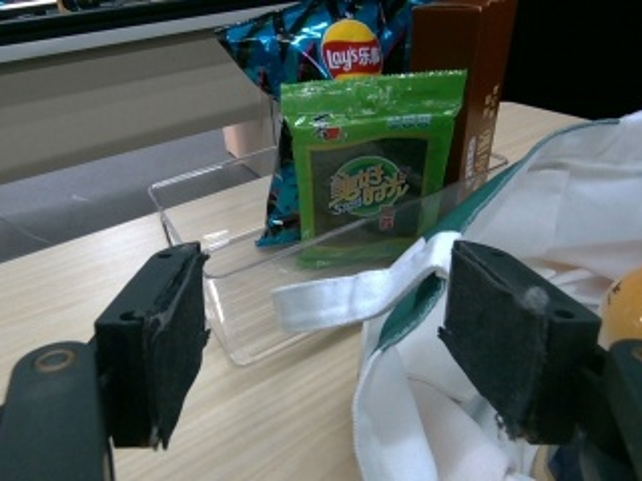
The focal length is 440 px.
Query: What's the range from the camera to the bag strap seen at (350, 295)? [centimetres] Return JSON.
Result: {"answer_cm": 20.6}
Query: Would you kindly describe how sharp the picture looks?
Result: Slightly soft and low-resolution
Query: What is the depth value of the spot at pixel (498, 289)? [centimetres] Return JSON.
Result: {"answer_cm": 8.4}
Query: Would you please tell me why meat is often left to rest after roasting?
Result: So it keeps its juices
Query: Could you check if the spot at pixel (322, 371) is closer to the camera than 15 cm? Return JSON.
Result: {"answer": false}
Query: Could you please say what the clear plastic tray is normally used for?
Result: Holding or organising items
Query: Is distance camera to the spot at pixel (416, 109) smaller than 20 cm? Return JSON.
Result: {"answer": false}
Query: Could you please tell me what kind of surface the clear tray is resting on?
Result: A light wood-look tabletop
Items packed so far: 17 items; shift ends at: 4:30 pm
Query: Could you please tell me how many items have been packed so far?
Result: 17 items
